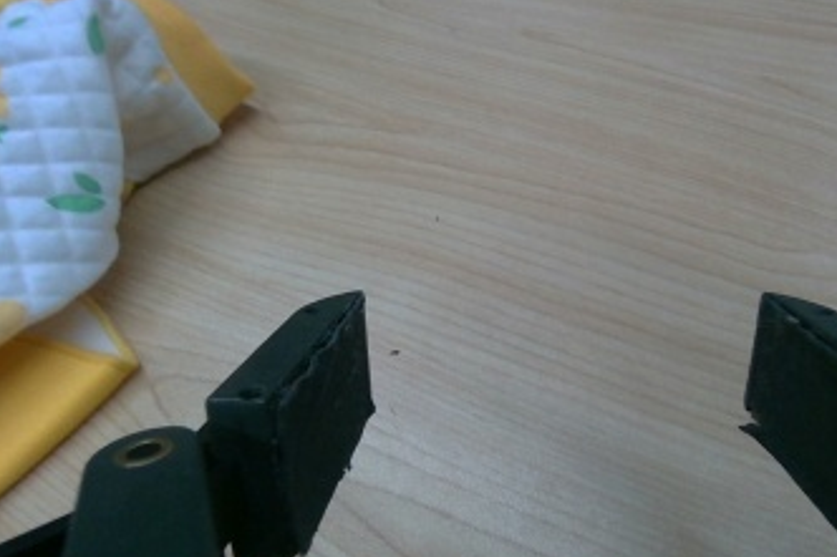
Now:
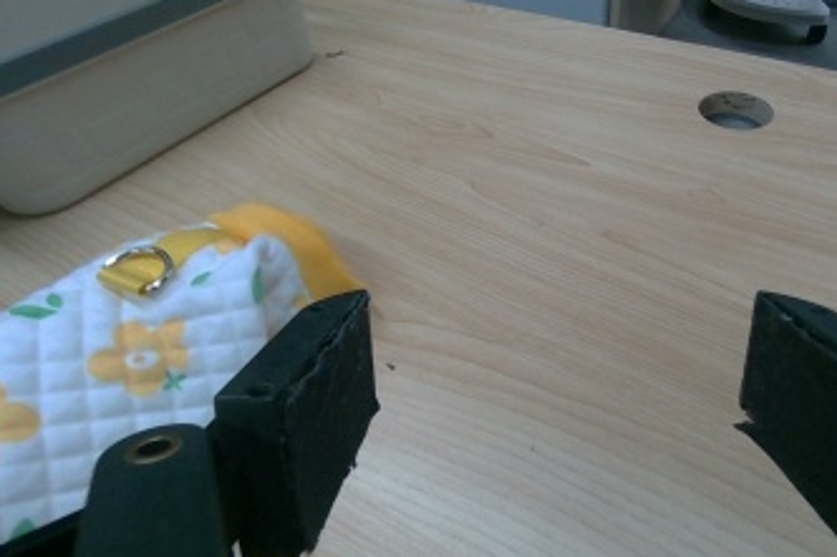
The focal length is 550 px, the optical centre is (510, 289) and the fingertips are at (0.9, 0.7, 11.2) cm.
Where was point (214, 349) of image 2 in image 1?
[42, 100]
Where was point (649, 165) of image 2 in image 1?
out of view
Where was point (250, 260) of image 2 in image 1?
[84, 7]
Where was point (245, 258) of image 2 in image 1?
[77, 4]
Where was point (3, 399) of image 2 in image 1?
out of view
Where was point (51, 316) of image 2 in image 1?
out of view
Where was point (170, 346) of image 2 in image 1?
out of view
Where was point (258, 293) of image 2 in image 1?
[97, 44]
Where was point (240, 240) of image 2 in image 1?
out of view
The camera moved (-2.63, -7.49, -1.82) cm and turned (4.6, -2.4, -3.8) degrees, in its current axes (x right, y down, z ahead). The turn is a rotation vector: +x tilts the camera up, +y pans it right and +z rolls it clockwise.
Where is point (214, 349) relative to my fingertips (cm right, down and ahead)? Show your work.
Match in image 1: (42, 100)
Lens distortion: small
With the camera's turn undone = (42, 100) rotated by (-4.6, 2.4, 3.8) degrees = (103, 126)
Shift in y = 126 - 349 = -223 px
Pixels from centre = 126 - 289 = -163 px
Depth = (focal length × move down - pixels from centre × move ahead) / shift = (550 × (-7.49) - (-163) × (-1.82)) / (-223) = (-4119.5 - 296.66) / (-223) = -4416.16 / (-223) = 19.8 cm
Right of the camera = (x - centre x) × depth / focal length = (214 - 510) × 19.8 / 550 = -10.7 cm
Down from the camera = (y - centre y) × depth / focal length = (349 - 289) × 19.8 / 550 = 2.2 cm
Offset = (right, down, depth) - fingertips = (-10.7, 2.2, 19.8) - (0.9, 0.7, 11.2) = (-11.6, 1.5, 8.6) cm
Between the fingers? no
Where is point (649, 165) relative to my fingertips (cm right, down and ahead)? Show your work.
Match in image 1: out of view, so can't triangulate
Estimated depth ≈ 34.0 cm
Right of the camera = (x - centre x) × depth / focal length = (649 - 510) × 34.0 / 550 = 8.6 cm
Down from the camera = (y - centre y) × depth / focal length = (165 - 289) × 34.0 / 550 = -7.7 cm
Offset = (right, down, depth) - fingertips = (8.6, -7.7, 34.0) - (0.9, 0.7, 11.2) = (7.7, -8.4, 22.8) cm
Between the fingers? no
